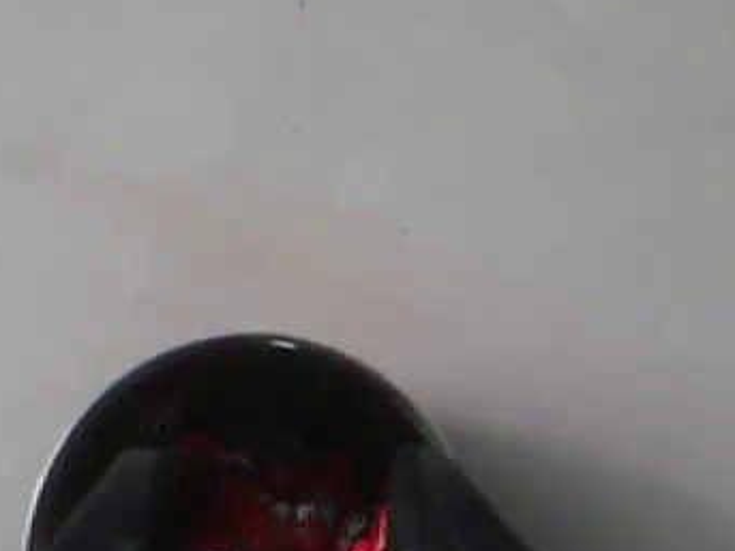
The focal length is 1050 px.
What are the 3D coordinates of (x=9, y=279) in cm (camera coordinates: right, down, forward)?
(-8.4, 0.1, 24.3)

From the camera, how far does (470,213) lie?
25.0 cm

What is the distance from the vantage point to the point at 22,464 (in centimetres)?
23.2

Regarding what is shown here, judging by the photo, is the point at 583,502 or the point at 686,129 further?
the point at 686,129

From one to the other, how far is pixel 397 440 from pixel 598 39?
5.36 inches

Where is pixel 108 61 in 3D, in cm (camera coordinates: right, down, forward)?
(-6.5, -5.4, 25.9)

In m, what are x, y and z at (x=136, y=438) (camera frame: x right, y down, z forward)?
(-0.038, 0.027, 0.171)

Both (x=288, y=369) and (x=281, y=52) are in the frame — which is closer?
(x=288, y=369)

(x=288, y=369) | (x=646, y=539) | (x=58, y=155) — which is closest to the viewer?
(x=288, y=369)

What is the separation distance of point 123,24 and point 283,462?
13.1 centimetres

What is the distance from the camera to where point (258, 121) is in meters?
0.255

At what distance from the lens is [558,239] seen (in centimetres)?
24.9

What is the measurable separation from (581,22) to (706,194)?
0.052 meters

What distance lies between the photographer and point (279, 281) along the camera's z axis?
245 millimetres

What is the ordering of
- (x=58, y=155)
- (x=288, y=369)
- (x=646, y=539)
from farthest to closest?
(x=58, y=155), (x=646, y=539), (x=288, y=369)

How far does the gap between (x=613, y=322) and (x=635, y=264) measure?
0.015 meters

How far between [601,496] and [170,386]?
109 millimetres

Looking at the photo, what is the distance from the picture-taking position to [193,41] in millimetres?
261

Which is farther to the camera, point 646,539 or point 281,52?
point 281,52

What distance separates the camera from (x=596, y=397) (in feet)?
0.785

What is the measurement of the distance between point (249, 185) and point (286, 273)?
24 mm

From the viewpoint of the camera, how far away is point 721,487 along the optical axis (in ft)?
0.771

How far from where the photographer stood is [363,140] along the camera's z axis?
25.4 cm
